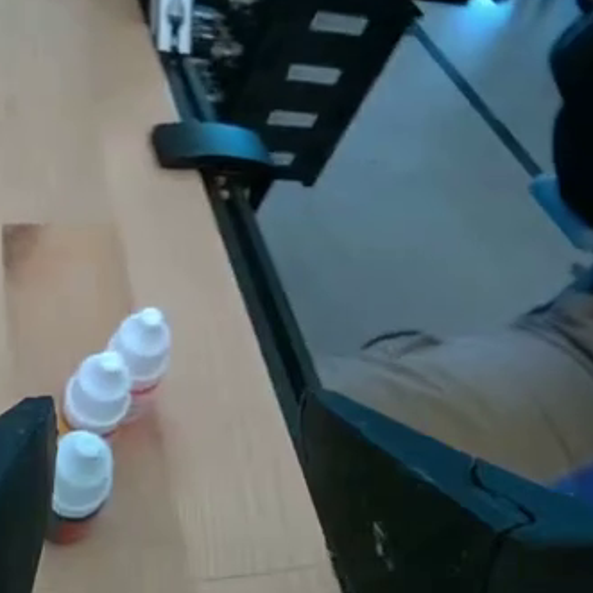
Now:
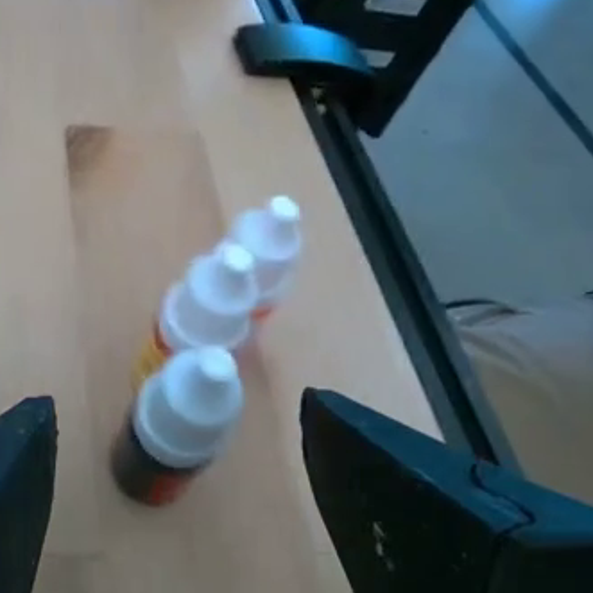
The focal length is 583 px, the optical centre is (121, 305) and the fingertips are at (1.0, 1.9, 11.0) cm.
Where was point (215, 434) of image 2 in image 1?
[98, 492]
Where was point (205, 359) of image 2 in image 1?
[79, 442]
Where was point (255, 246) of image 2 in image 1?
[132, 346]
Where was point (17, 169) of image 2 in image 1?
out of view
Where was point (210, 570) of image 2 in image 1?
out of view
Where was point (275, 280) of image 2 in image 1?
[154, 367]
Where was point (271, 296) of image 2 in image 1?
[153, 378]
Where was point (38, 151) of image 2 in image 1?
out of view
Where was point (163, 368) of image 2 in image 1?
[58, 445]
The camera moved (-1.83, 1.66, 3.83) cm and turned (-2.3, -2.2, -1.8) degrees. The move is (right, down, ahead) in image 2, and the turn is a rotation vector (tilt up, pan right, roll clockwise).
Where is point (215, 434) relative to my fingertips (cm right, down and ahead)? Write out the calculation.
Same point in image 1: (98, 492)
Lens distortion: small
With the camera's turn undone = (98, 492) rotated by (2.3, 2.2, 1.8) degrees = (115, 466)
Disparity in x = 115 − 215 = -100 px
Pixels from centre = 115 − 121 = -6 px
Depth = (focal length × move right − pixels from centre × move ahead) / disparity = (583 × (-1.83) − (-6) × 3.83) / (-100) = (-1066.89 − (-22.98)) / (-100) = -1043.91 / (-100) = 10.4 cm
Right of the camera = (x − centre x) × depth / focal length = (215 − 121) × 10.4 / 583 = 1.7 cm
Down from the camera = (y − centre y) × depth / focal length = (434 − 305) × 10.4 / 583 = 2.3 cm
From the fingertips = (right, down, depth) − fingertips = (1.7, 2.3, 10.4) − (1.0, 1.9, 11.0) = (0.7, 0.4, -0.6) cm
Between the fingers? yes
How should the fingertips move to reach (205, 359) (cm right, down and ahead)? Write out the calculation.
Same point in image 1: (79, 442)
Lens distortion: small
With the camera's turn undone = (79, 442) rotated by (2.3, 2.2, 1.8) degrees = (98, 416)
Disparity in x = 98 − 205 = -107 px
Pixels from centre = 98 − 121 = -23 px
Depth = (focal length × move right − pixels from centre × move ahead) / disparity = (583 × (-1.83) − (-23) × 3.83) / (-107) = (-1066.89 − (-88.09)) / (-107) = -978.8 / (-107) = 9.1 cm
Right of the camera = (x − centre x) × depth / focal length = (205 − 121) × 9.1 / 583 = 1.3 cm
Down from the camera = (y − centre y) × depth / focal length = (359 − 305) × 9.1 / 583 = 0.8 cm
From the fingertips = (right, down, depth) − fingertips = (1.3, 0.8, 9.1) − (1.0, 1.9, 11.0) = (0.3, -1.1, -1.9) cm
Between the fingers? maybe
